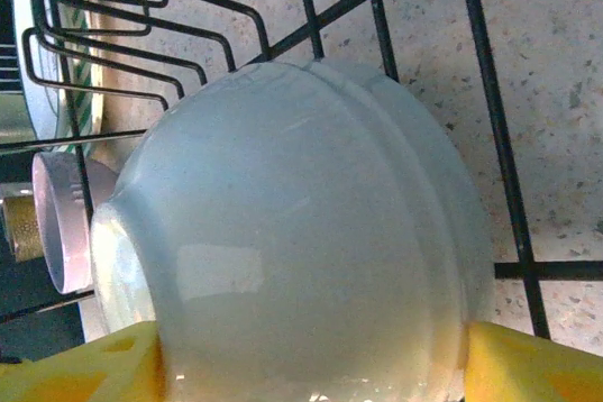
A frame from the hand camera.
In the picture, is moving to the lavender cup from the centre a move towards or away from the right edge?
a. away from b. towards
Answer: a. away from
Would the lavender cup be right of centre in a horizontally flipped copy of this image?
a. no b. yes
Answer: b. yes
